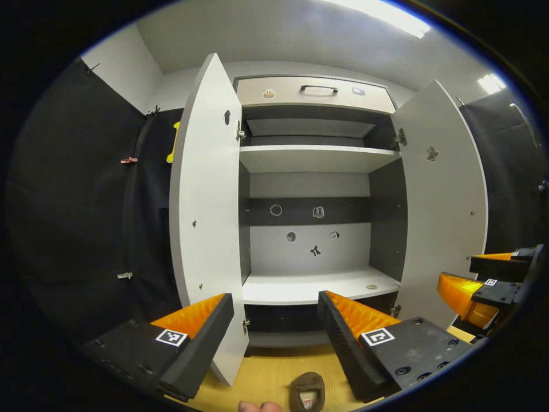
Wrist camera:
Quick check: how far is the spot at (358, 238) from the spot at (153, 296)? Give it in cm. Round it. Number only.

119

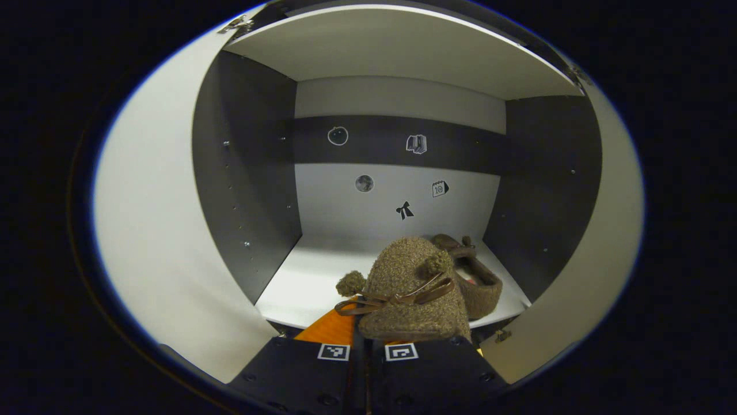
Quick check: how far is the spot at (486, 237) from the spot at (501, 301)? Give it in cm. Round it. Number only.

22

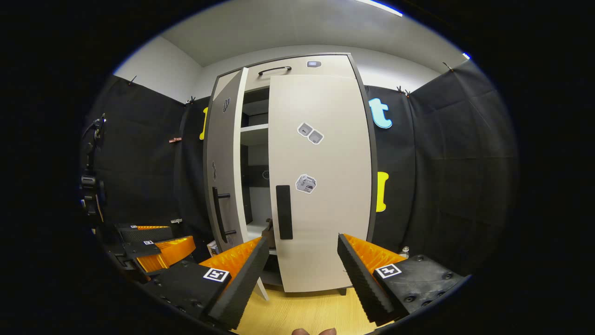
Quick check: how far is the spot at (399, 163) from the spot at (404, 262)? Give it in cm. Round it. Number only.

108

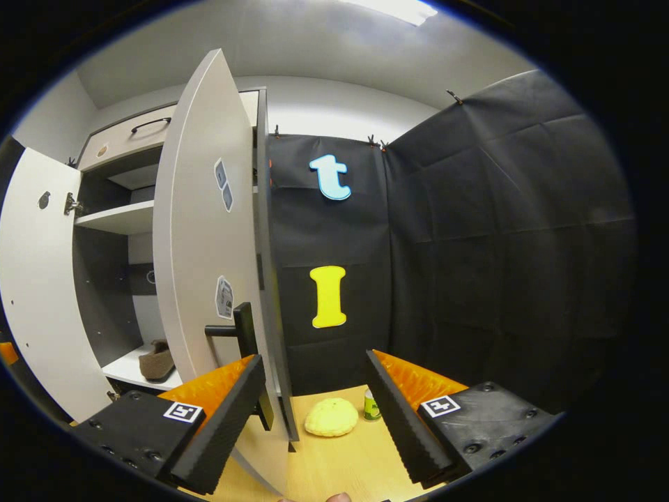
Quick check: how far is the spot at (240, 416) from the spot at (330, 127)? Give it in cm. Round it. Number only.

143

